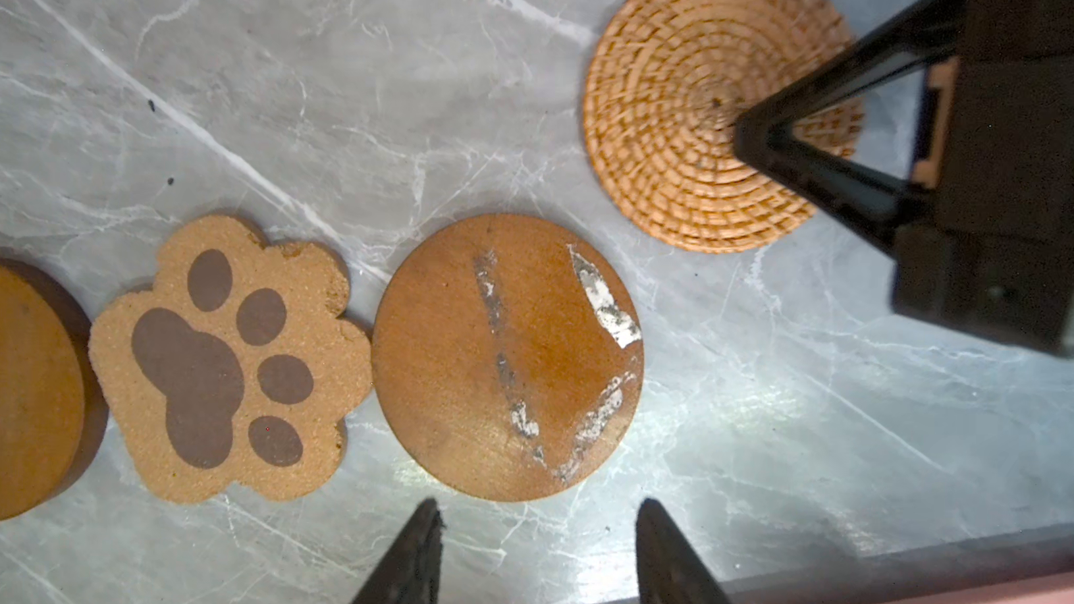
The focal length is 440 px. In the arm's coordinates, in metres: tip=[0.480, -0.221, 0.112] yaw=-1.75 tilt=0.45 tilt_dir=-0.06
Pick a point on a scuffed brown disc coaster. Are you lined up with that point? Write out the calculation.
Scuffed brown disc coaster: at (504, 358)
Going straight down, the gripper lands at: (547, 408)
Offset right in the picture ≈ -0.017 m
Offset up in the picture ≈ 0.019 m
Picture right, in the arm's axes = (cos(yaw), sin(yaw)) = (cos(-1.75), sin(-1.75)) = (-0.178, -0.984)
Picture up, in the arm's axes = (-sin(yaw), cos(yaw)) = (0.984, -0.178)
Move = offset right × picture right + offset up × picture up = -0.017 × (-0.178, -0.984) + 0.019 × (0.984, -0.178) = (0.022, 0.013) m
Goal = tip + move = (0.480, -0.221) + (0.022, 0.013) = (0.502, -0.208) m
Length of the move = √(0.022² + 0.013²) = 0.026 m
Lined up (within 0.02 m)? 0.026 ≥ 0.02, so no
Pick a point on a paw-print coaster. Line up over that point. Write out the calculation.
Paw-print coaster: at (224, 358)
Going straight down, the gripper lands at: (547, 408)
Offset right in the picture ≈ -0.137 m
Offset up in the picture ≈ 0.017 m
Picture right, in the arm's axes = (cos(yaw), sin(yaw)) = (cos(-1.75), sin(-1.75)) = (-0.178, -0.984)
Picture up, in the arm's axes = (-sin(yaw), cos(yaw)) = (0.984, -0.178)
Move = offset right × picture right + offset up × picture up = -0.137 × (-0.178, -0.984) + 0.017 × (0.984, -0.178) = (0.041, 0.132) m
Goal = tip + move = (0.480, -0.221) + (0.041, 0.132) = (0.521, -0.089) m
Length of the move = √(0.041² + 0.132²) = 0.138 m
Already lined up (within 0.02 m)? 0.138 ≥ 0.02, so no
